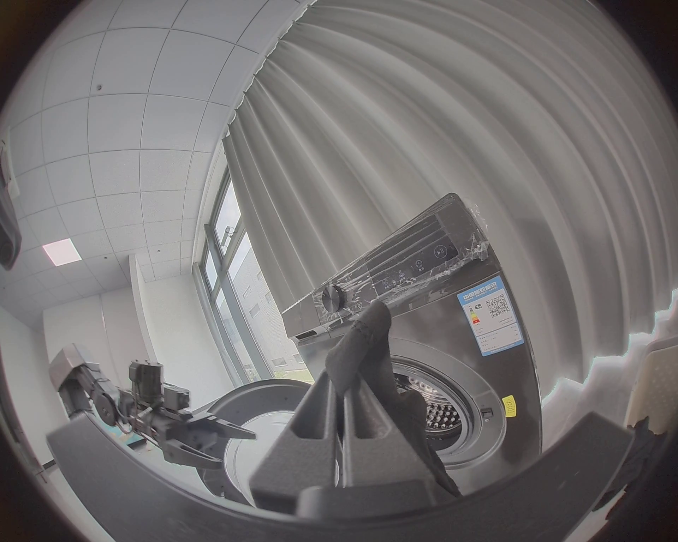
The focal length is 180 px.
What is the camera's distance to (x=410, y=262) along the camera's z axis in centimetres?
26.9

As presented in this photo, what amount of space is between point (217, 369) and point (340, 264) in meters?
3.625

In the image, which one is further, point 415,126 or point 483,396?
point 415,126

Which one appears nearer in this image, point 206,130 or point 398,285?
point 398,285

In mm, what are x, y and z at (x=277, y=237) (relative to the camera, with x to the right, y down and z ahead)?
(-406, -221, 1152)

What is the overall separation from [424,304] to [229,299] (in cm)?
284.6

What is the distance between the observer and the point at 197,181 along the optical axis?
1871 mm

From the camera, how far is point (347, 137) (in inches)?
28.71

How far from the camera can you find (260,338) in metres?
2.311

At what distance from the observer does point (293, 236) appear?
1.037 metres

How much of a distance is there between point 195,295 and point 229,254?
193.3 centimetres

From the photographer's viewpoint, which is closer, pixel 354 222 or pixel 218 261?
pixel 354 222

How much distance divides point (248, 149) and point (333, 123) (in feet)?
3.047

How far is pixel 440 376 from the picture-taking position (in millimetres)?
282

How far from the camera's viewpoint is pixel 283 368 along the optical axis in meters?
2.131

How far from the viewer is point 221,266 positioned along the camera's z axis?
8.406 feet

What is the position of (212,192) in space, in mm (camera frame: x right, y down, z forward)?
(-1807, -1127, 2172)

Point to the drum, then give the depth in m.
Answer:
[438,403], 0.478 m

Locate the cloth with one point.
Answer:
(363,336)
